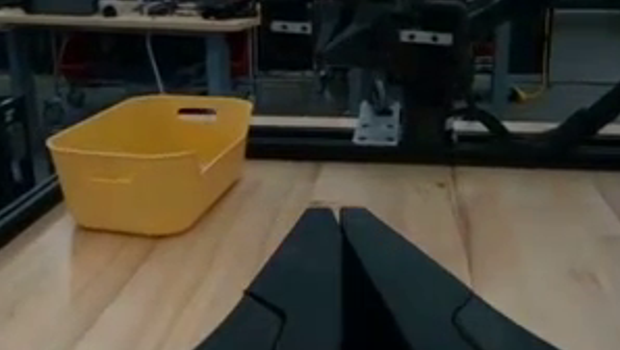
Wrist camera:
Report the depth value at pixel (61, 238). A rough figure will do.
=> 588 mm.
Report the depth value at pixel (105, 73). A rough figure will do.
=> 3494 mm.
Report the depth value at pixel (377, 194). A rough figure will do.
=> 677 mm.
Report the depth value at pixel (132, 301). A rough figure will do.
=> 488 mm.
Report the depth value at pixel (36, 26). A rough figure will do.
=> 2806 mm.
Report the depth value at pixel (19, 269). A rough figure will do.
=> 534 mm.
